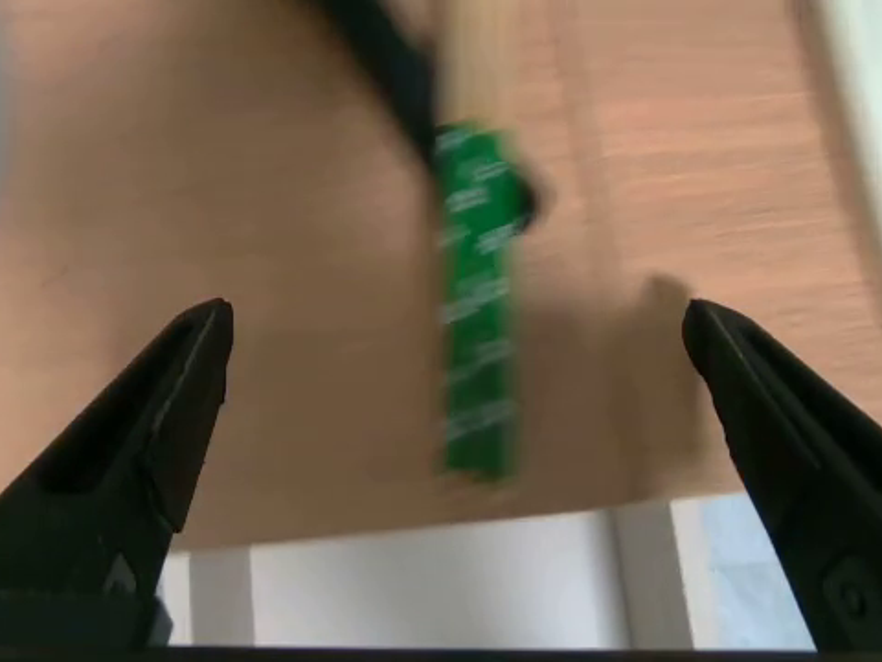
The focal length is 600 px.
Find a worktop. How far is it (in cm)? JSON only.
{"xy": [203, 221], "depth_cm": 13.9}
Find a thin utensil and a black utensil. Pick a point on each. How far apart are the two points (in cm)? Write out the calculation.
Thin utensil: at (480, 304), depth ≈ 12.4 cm
Black utensil: at (384, 65), depth ≈ 14.0 cm
Gap in the image plane ≈ 6.0 cm
Depth gap = 14.0 - 12.4 = 1.6 cm
Distance = √(gap in the image plane² + depth gap²) = √(6.0² + 1.6²) = 6.2 cm
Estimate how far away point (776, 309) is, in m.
0.132
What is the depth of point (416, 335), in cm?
13.3
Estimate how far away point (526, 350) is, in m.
0.131
